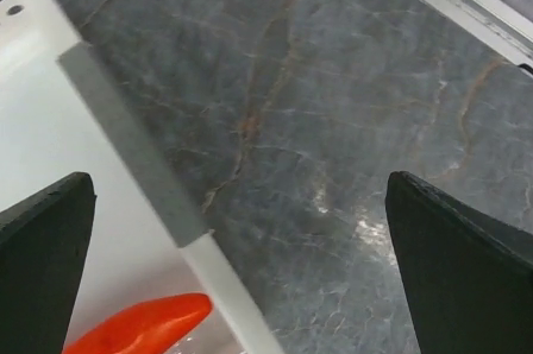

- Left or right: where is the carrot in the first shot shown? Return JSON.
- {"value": "left"}
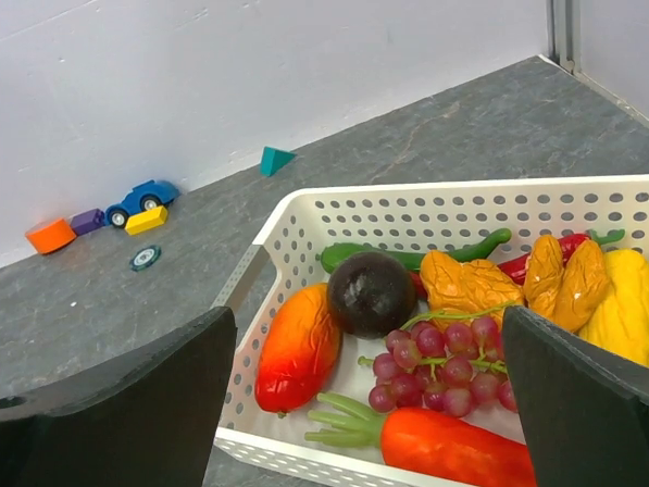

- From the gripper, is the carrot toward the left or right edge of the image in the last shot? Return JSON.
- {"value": "right"}
